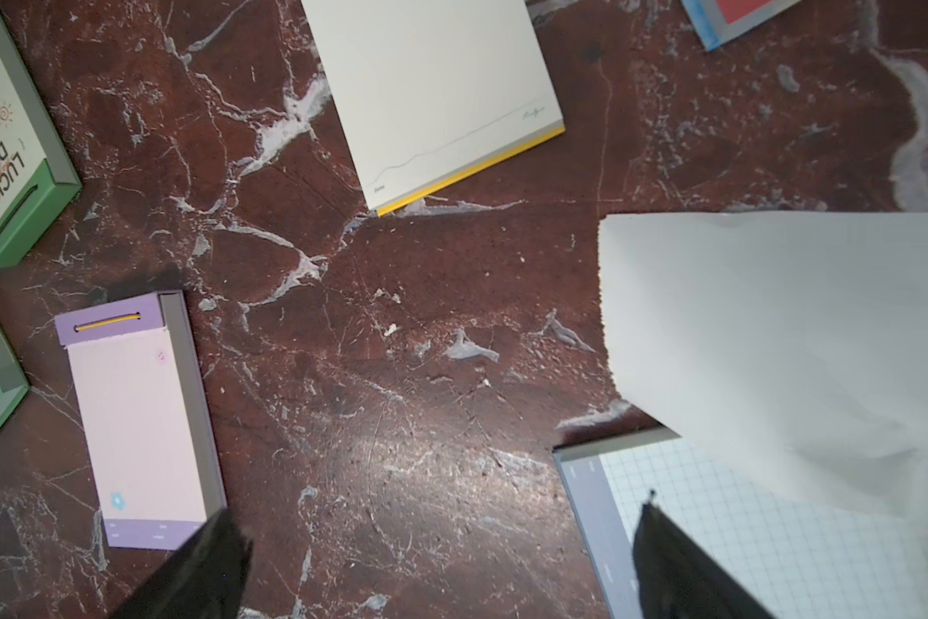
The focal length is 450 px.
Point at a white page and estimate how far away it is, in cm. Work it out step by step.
Location: (839, 347)
Edge pixels: (838, 214), (841, 506)
Size in the image = √((841 - 838)² + (506 - 214)²) = 292 px
Actual size ≈ 9.0 cm
Depth = focal length · actual size / size in the image = 450 · 9.0 / 292 = 13.9 cm
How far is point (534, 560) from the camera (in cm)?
20.6
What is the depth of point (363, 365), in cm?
22.7
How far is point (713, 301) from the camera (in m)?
0.164
